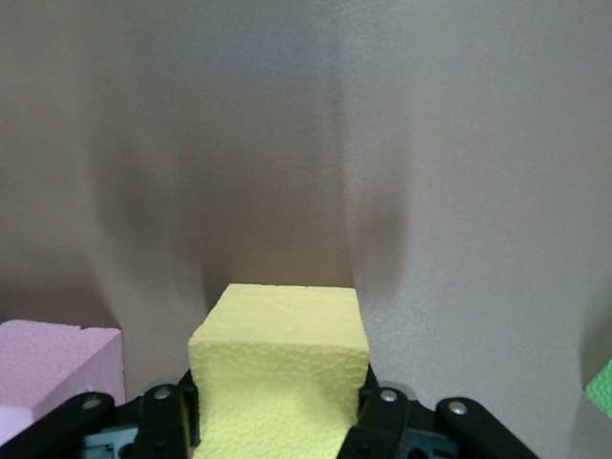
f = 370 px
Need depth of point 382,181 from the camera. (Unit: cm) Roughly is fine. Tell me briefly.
Roughly 17 cm.
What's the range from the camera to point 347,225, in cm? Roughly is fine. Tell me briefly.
About 17 cm from the camera.
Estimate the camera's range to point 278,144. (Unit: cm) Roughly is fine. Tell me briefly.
Looks like 17 cm.
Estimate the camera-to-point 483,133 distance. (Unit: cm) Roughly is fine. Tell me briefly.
Close to 16 cm.
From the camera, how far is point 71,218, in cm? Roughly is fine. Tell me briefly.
18 cm or so.
